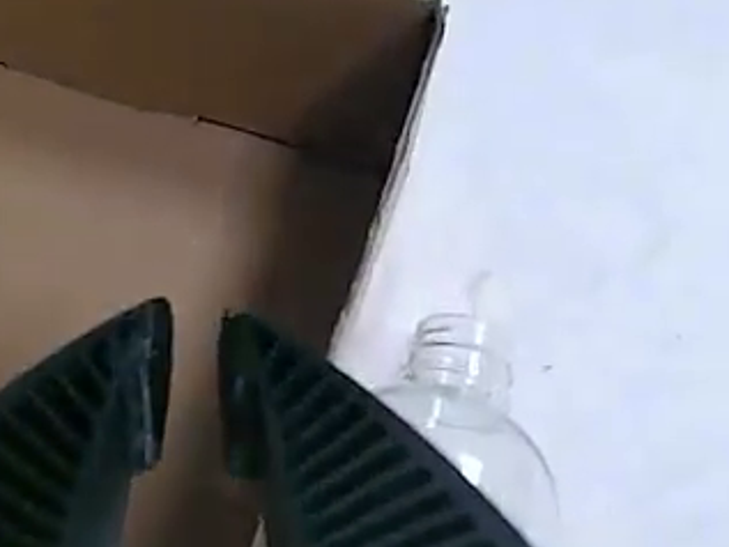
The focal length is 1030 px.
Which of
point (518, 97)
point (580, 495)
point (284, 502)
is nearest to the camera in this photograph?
point (284, 502)

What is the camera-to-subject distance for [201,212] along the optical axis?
24.3 centimetres

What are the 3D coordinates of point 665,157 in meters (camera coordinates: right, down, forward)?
(0.080, -0.031, 0.286)

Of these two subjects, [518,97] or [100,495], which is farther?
[518,97]

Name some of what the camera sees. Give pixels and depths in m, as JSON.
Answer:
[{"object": "cardboard box", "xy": [132, 17], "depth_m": 0.240}]

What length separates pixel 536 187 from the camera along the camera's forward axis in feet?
0.901

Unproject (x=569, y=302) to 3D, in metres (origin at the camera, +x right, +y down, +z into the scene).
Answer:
(0.048, 0.007, 0.251)

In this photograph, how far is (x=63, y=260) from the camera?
9.10 inches

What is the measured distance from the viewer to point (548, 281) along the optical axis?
0.837ft

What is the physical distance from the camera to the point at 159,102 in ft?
0.849

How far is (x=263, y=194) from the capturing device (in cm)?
25.0

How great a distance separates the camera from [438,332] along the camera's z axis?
24.1 cm

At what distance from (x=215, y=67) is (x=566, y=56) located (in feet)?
0.377

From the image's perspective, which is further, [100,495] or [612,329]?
[612,329]

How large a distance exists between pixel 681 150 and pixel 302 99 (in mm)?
107

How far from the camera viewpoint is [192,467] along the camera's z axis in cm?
22.0

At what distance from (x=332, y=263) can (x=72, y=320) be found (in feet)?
0.201

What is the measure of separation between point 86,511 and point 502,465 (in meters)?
0.135
